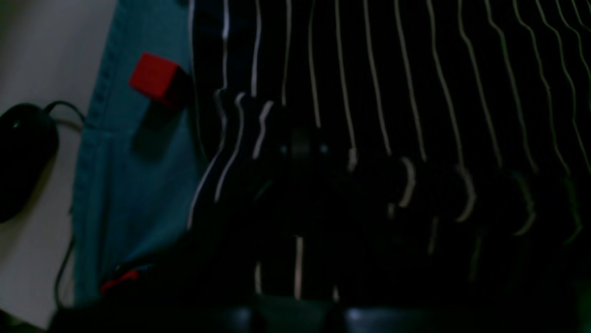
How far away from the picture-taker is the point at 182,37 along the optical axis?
227mm

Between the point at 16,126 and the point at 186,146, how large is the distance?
0.449 ft

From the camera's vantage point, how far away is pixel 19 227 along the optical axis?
0.207 meters

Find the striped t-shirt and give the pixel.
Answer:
(392,92)

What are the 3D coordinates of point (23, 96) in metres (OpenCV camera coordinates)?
(-0.257, -0.067, 0.227)

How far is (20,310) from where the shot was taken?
0.639 feet

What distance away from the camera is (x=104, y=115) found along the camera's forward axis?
8.42 inches

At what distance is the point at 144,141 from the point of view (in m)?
0.212

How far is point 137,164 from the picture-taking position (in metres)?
0.209

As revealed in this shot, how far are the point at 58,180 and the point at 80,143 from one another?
0.040 metres

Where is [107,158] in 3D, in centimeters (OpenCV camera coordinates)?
(-16.0, -0.9, 20.6)

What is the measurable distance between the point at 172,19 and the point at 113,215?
18.1 centimetres

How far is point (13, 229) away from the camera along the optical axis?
207mm

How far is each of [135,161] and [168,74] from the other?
78mm

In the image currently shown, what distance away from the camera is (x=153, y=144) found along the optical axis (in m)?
0.212

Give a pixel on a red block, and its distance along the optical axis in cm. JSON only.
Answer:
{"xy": [153, 76], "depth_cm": 19.2}
